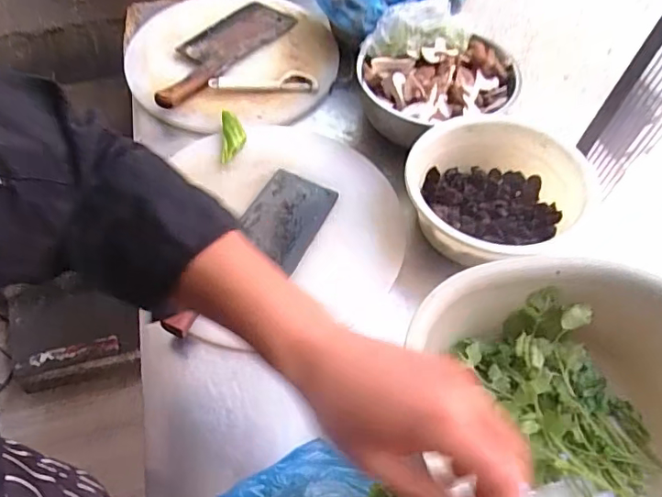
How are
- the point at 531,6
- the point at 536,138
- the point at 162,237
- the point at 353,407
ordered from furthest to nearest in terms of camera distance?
the point at 531,6 > the point at 536,138 > the point at 162,237 > the point at 353,407

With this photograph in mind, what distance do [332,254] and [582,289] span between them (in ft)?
0.96

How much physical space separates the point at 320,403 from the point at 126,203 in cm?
17.8

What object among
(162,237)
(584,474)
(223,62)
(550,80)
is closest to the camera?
(162,237)

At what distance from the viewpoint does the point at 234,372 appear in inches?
23.79

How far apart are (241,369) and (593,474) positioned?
0.36 meters

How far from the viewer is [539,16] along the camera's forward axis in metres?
1.15

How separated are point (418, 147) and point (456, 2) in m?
0.34

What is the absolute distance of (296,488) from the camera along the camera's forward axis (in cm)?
43.8

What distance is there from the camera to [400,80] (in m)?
0.79

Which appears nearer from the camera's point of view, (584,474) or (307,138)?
(584,474)

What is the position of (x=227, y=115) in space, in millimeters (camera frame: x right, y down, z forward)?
(-158, -198, 792)

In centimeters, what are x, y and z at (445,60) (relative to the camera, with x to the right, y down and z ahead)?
(16.1, -27.1, 82.2)

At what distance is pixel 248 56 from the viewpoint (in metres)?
0.92

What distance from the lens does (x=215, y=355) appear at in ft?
2.01

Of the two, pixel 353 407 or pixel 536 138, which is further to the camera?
pixel 536 138

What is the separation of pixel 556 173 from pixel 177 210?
57.9cm

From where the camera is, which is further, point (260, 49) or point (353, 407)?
point (260, 49)

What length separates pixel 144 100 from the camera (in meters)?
0.82

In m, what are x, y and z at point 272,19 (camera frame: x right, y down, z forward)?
(-0.110, -0.408, 0.977)

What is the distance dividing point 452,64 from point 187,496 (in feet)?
2.26

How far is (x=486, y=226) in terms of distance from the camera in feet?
2.31

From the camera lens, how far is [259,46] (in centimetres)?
94.2
